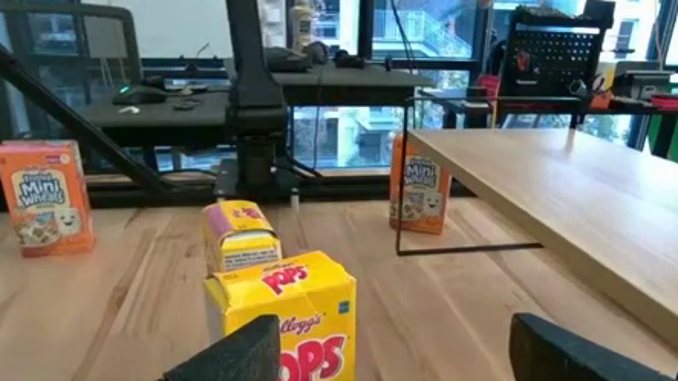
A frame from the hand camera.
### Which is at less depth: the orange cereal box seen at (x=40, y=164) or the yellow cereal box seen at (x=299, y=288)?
the yellow cereal box

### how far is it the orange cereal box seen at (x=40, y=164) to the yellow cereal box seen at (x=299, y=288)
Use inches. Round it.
17 inches

